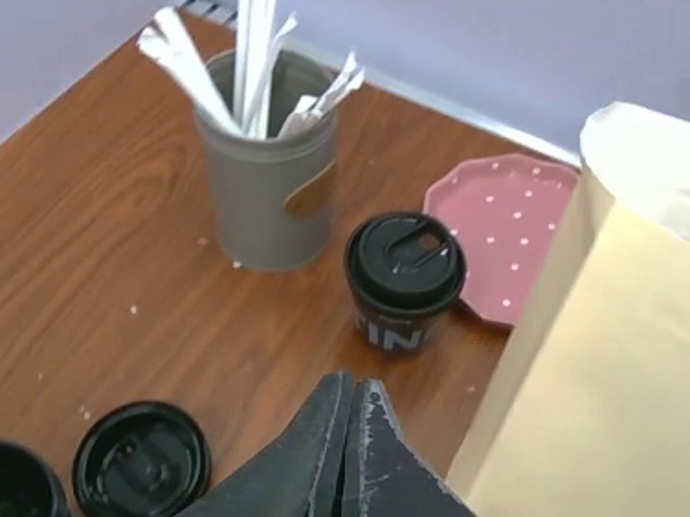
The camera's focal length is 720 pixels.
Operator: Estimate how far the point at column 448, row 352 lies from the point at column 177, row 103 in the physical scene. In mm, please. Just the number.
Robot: 385
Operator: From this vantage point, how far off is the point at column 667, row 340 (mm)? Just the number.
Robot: 235
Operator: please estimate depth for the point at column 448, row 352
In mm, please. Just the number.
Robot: 584
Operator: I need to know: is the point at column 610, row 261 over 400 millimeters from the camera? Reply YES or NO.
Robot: NO
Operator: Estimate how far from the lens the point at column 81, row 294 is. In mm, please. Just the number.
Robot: 607
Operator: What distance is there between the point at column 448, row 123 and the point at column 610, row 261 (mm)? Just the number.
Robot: 535
